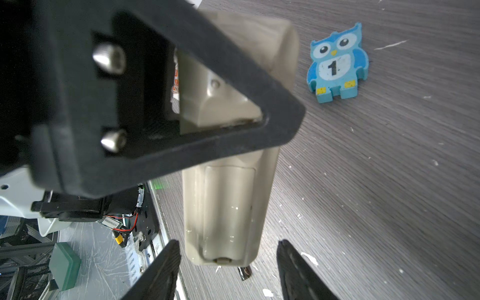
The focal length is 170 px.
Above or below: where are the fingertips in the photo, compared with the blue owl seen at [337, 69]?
below
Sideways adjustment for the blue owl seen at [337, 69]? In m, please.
right by 0.116 metres
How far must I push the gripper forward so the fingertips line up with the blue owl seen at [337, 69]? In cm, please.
12.9 centimetres
